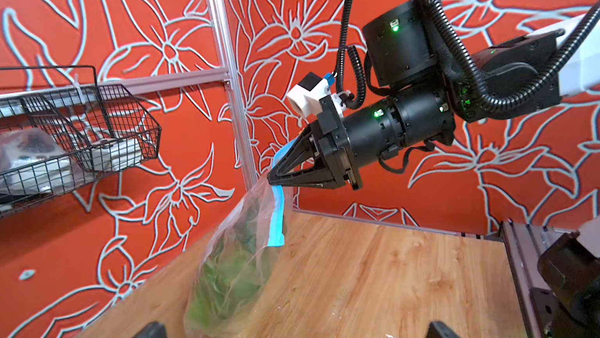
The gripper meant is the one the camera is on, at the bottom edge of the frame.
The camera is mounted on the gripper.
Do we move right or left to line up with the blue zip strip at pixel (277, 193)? left
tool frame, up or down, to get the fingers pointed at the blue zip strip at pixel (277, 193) down
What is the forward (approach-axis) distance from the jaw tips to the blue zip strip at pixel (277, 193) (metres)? ~0.172 metres
